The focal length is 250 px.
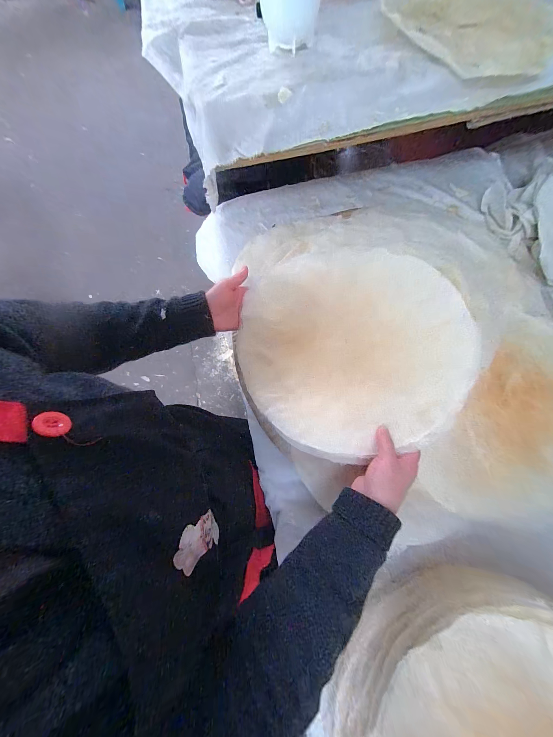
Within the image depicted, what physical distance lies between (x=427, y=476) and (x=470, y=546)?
0.109 m

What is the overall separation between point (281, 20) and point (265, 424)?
2.507ft

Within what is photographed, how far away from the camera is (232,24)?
52.4 centimetres

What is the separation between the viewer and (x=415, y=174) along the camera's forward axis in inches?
23.75

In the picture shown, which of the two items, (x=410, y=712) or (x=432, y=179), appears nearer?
(x=410, y=712)

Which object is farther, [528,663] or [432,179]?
[432,179]

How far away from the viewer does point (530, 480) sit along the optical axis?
1.272ft

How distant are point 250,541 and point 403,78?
81.3cm

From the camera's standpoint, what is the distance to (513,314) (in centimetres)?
43.7

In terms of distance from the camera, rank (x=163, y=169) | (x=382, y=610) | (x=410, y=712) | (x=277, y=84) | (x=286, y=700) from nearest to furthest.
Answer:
(x=286, y=700) → (x=410, y=712) → (x=382, y=610) → (x=277, y=84) → (x=163, y=169)

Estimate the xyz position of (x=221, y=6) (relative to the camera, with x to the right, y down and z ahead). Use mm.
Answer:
(-126, -824, 562)

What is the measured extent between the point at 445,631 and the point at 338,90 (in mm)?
803

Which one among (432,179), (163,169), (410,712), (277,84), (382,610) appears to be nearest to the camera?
(410,712)

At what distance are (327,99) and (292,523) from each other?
72.5cm

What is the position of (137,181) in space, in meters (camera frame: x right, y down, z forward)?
(-1.024, -1.381, 1.823)

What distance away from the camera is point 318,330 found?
42.6cm

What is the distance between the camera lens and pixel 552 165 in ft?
1.621

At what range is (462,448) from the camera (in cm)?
39.1

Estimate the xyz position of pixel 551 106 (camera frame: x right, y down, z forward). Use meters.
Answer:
(0.504, -0.480, 0.454)

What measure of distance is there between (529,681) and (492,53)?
89.4cm

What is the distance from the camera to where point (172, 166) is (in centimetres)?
169.4

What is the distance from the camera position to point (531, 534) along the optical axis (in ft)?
1.211

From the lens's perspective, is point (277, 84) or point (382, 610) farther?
point (277, 84)
